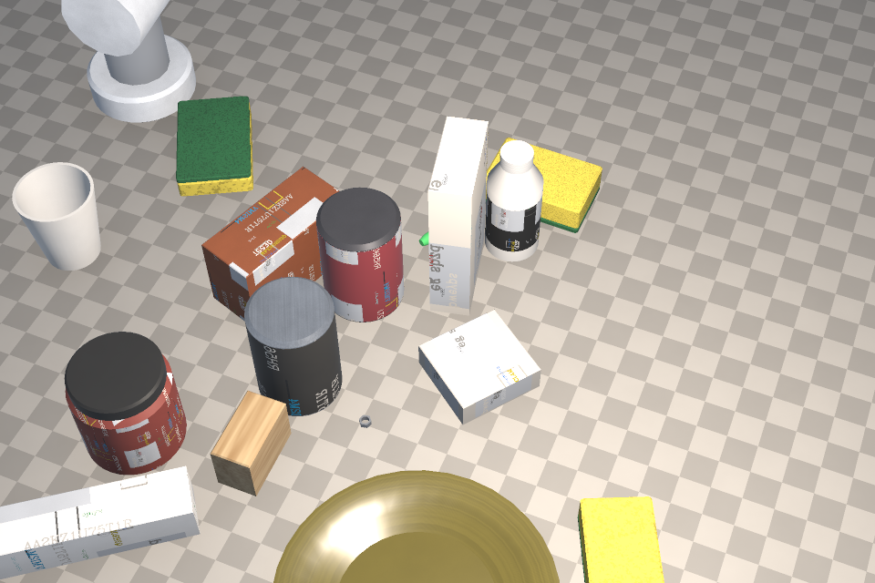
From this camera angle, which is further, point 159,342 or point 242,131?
point 242,131

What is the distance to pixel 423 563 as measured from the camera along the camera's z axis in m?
1.032

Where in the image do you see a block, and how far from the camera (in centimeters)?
[251,443], 104.9 centimeters

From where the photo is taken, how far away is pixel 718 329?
3.863 feet

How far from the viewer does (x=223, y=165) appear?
1272 mm

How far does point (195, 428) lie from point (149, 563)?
129mm

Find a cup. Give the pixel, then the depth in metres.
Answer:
[58,199], 1.223 metres

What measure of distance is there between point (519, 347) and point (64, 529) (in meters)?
0.408

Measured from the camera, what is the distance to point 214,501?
107.2cm

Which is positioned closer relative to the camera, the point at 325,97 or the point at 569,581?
the point at 569,581

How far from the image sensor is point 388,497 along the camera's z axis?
1056 mm

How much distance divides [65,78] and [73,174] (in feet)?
0.758

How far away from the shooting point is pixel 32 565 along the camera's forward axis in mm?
1024

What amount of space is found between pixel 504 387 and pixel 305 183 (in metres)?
0.267

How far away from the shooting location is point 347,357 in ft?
3.808

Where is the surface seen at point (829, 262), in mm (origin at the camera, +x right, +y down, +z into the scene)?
(373, -27, 1225)

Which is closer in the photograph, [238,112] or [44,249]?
[44,249]

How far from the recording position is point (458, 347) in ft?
3.717

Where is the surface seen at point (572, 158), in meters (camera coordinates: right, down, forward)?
(0.133, -0.130, 1.265)
